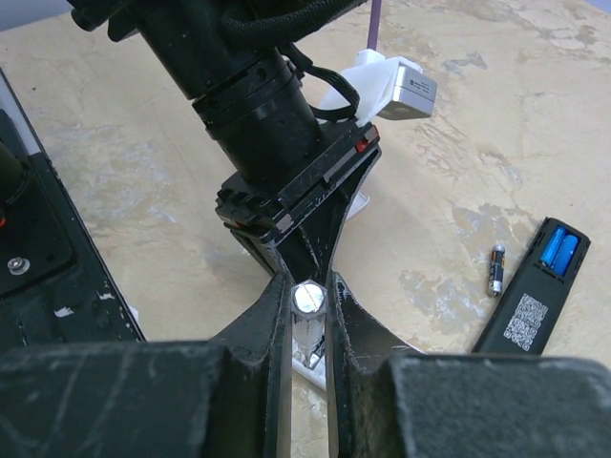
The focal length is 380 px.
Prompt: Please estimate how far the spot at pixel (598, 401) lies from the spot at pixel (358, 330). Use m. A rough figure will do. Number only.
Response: 0.06

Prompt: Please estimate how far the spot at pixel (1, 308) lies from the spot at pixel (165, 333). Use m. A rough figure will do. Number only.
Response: 0.12

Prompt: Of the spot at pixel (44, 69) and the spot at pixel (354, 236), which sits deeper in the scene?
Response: spot at pixel (44, 69)

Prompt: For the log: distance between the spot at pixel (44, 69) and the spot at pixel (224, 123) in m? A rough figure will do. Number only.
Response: 0.34

